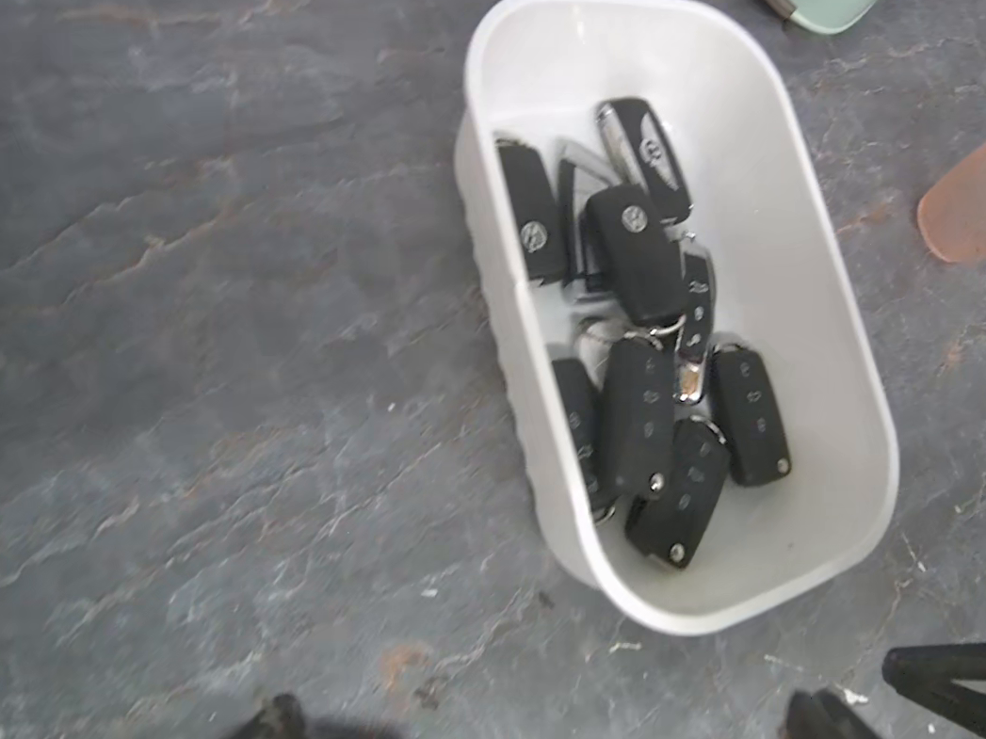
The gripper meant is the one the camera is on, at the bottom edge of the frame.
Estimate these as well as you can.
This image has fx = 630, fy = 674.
Which way is the black key near (x=639, y=147) from the fingertips, left or right, and how far? Give it in inches. Count left as positive. -1.9
Up or down, and how much, to bring the fingers in line with the black key near (x=639, y=147) in the wrist camera picture? Give it in inches. Use signs: + is up. 1.3
If the gripper moves 20in in the direction it points, is it still short of the black key near (x=639, y=147), or not? Yes or no? No.
Given the gripper's current pointing direction, how far ahead of the fingertips is the white storage box near (x=564, y=48)? Give it in inches. 10.4
How far does the hand need to go straight ahead to be even with the car key near (x=746, y=409)? Give it in inches. 8.2
Determine whether the car key near (x=746, y=409) is positioned to the right of the gripper in the frame. Yes or no? Yes.
I'd like to know the vertical offset, gripper frame, from my fingers' line to the white storage box near (x=564, y=48). Give it in inches. Count up as positive. 3.1
